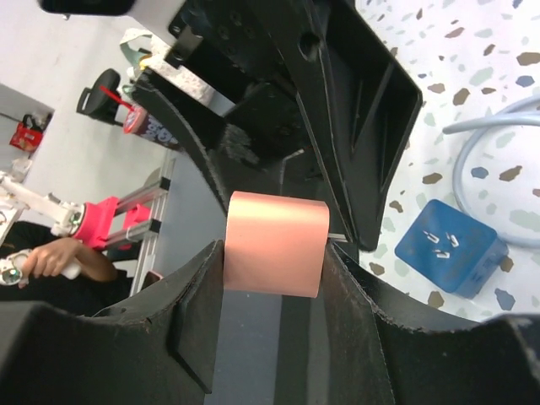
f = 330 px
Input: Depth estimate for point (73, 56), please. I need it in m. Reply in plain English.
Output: The estimated depth of point (73, 56) from the camera is 2.255 metres.
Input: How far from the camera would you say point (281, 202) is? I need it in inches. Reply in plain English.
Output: Point (281, 202) sits 5.5 inches from the camera.
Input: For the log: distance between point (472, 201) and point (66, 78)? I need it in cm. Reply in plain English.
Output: Measured point to point, point (472, 201) and point (66, 78) are 264.0 centimetres apart.
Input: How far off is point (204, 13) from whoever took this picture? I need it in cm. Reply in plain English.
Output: Seen from the camera, point (204, 13) lies at a depth of 14.5 centimetres.
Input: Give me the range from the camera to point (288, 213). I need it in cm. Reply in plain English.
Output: The distance between the lens and point (288, 213) is 13.6 centimetres.
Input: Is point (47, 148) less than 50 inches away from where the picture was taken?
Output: No.
